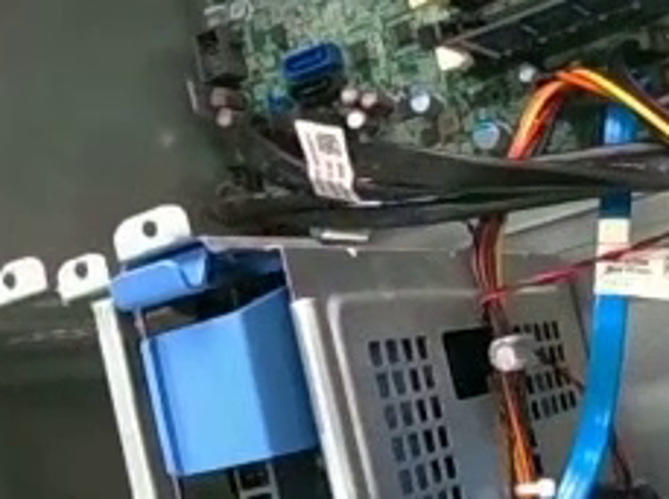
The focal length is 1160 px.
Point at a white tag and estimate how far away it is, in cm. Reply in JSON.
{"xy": [325, 144], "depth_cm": 27.3}
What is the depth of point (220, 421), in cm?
20.6
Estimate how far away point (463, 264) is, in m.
0.278
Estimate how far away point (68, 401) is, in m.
0.285
